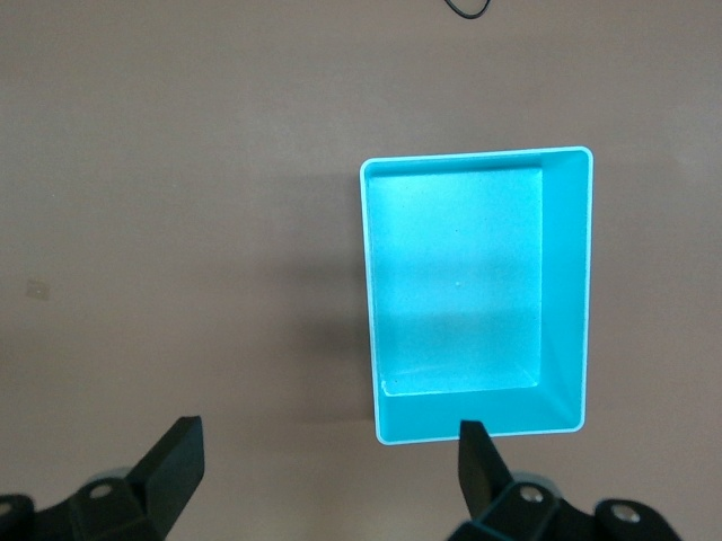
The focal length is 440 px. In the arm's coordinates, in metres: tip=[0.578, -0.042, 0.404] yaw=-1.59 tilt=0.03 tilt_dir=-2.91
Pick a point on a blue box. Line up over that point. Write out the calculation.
Blue box: pixel (477, 239)
Going straight down, the gripper lands at: (349, 274)
Offset right in the picture ≈ 0.163 m
Offset up in the picture ≈ 0.042 m
Picture right, in the arm's axes = (cos(yaw), sin(yaw)) = (cos(-1.59), sin(-1.59)) = (-0.019, -1.000)
Picture up, in the arm's axes = (-sin(yaw), cos(yaw)) = (1.000, -0.019)
Move = offset right × picture right + offset up × picture up = 0.163 × (-0.019, -1.000) + 0.042 × (1.000, -0.019) = (0.039, -0.164) m
Target = tip + move = (0.578, -0.042) + (0.039, -0.164) = (0.617, -0.206) m
Length of the move = √(0.039² + (-0.164)²) = 0.169 m
Lined up already (within 0.02 m)? 0.169 ≥ 0.02, so no
